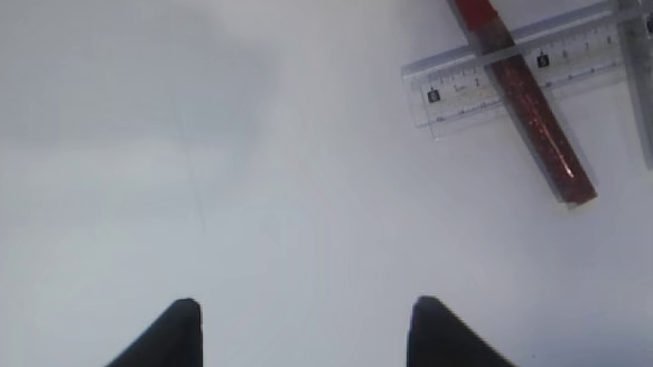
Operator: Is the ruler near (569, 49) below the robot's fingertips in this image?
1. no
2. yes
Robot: 1
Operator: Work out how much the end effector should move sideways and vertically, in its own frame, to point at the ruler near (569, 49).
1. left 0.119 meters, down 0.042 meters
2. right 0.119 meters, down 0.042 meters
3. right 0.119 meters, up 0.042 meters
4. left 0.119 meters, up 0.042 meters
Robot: 3
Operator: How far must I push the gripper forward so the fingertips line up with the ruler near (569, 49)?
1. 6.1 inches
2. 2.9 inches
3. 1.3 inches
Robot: 1
